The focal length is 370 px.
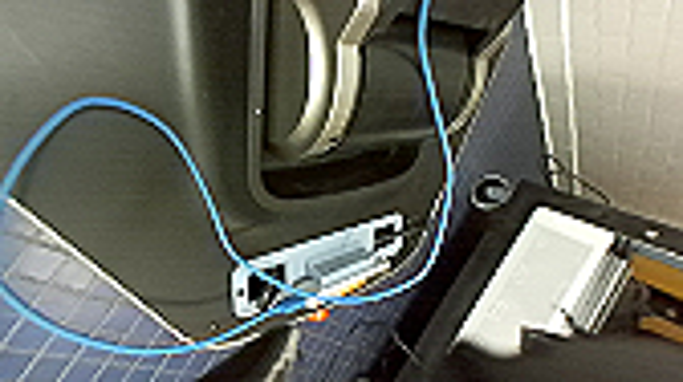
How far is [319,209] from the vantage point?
313 mm

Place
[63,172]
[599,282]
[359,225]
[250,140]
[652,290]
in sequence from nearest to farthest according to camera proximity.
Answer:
[63,172], [250,140], [359,225], [599,282], [652,290]

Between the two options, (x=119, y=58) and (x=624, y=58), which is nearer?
(x=119, y=58)

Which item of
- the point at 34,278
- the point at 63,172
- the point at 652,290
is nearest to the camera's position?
the point at 63,172

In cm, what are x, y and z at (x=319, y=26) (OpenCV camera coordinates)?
(-1.0, -9.9, 20.4)

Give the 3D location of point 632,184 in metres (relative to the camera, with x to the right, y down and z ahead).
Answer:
(1.279, -0.071, 1.566)

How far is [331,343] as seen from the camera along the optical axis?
3.434 feet

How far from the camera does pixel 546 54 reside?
122.6 cm

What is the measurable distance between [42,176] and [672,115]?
1.588 m

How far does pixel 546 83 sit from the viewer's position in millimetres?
1339

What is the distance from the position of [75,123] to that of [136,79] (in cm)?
4.3

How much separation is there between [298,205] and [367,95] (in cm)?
11.1

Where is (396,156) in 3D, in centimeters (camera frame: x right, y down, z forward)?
(6.6, -5.0, 40.4)

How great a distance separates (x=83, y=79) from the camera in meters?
0.203

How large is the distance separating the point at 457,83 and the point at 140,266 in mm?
269

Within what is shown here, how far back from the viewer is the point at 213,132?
0.255 m

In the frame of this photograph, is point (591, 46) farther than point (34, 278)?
Yes

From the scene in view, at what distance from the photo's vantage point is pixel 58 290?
0.518m

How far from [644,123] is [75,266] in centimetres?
164.8

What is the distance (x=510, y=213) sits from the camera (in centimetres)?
114.8

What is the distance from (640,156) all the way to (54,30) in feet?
5.869

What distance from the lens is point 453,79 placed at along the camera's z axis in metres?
0.278

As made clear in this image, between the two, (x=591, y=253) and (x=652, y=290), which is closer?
(x=591, y=253)
